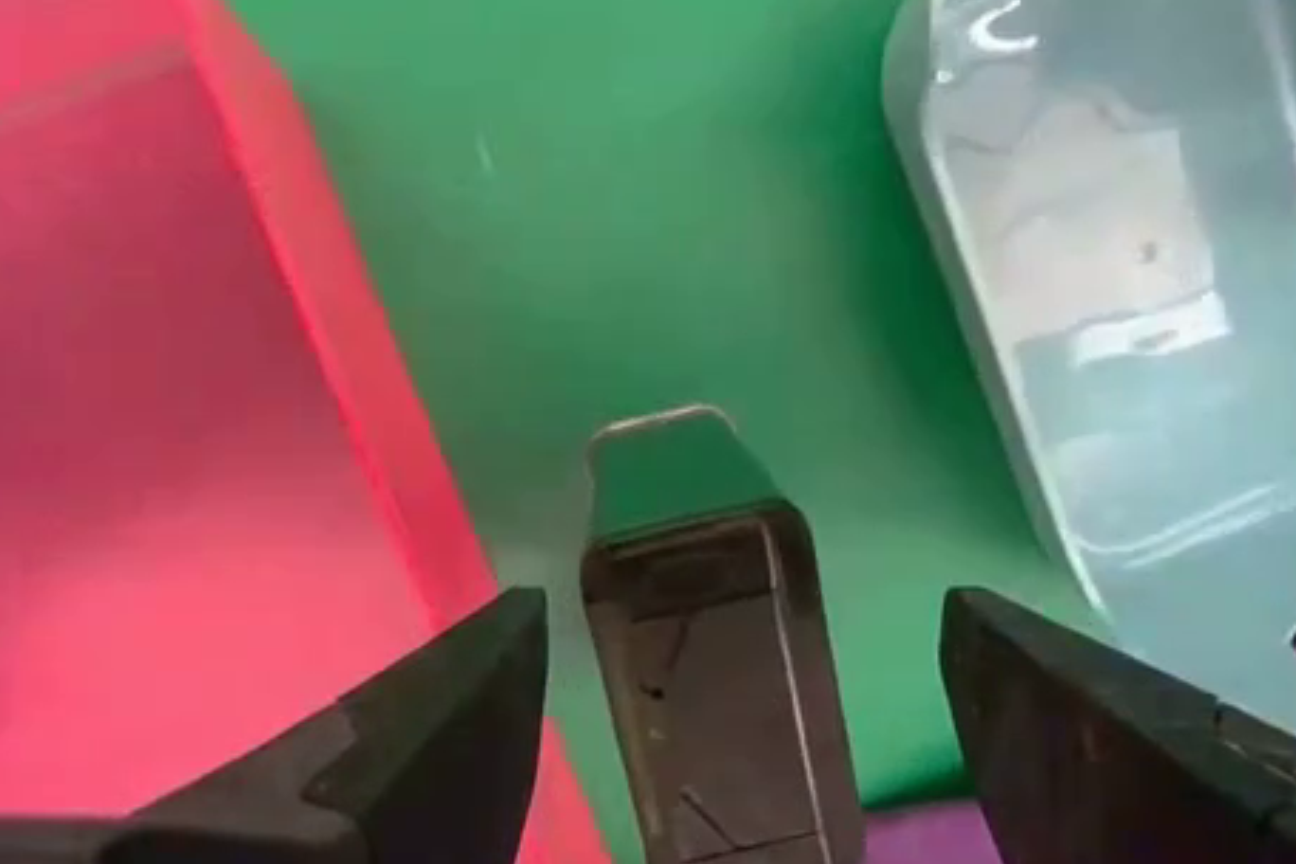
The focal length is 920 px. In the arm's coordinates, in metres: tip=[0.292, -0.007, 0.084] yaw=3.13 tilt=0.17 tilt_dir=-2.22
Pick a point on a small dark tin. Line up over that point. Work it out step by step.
Small dark tin: at (714, 694)
Spot straight below the gripper: (739, 603)
Error right in the picture ≈ -0.003 m
Error up in the picture ≈ -0.012 m
Picture right, in the arm's axes = (cos(yaw), sin(yaw)) = (cos(3.13), sin(3.13)) = (-1.000, 0.012)
Picture up, in the arm's axes = (-sin(yaw), cos(yaw)) = (-0.012, -1.000)
Move = error right × picture right + error up × picture up = -0.003 × (-1.000, 0.012) + (-0.012) × (-0.012, -1.000) = (0.003, 0.012) m
Target = tip + move = (0.292, -0.007) + (0.003, 0.012) = (0.295, 0.005) m
Length of the move = √(0.003² + 0.012²) = 0.012 m
Already lined up (within 0.02 m)? 0.012 < 0.02, so yes
